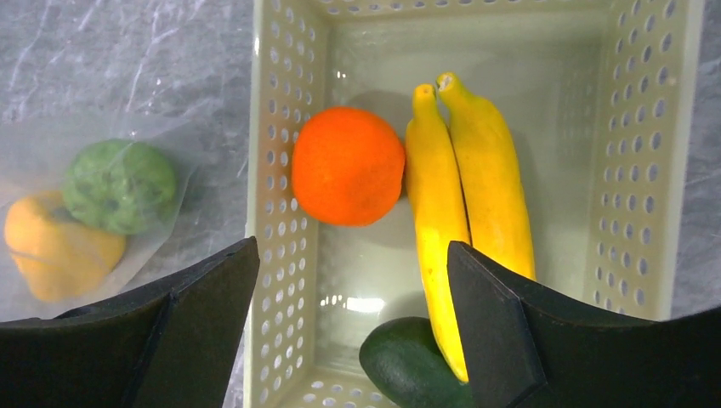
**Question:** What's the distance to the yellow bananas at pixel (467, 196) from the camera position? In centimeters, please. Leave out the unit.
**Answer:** 23.0

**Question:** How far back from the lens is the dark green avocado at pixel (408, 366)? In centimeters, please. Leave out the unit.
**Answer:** 22.2

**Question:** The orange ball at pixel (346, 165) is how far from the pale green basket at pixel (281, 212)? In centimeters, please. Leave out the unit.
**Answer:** 5.6

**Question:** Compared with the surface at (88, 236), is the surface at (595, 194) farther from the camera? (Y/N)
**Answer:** N

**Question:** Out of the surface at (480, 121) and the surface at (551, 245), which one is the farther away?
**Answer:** surface at (551, 245)

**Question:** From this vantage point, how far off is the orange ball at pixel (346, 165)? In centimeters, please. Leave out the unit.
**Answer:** 20.9

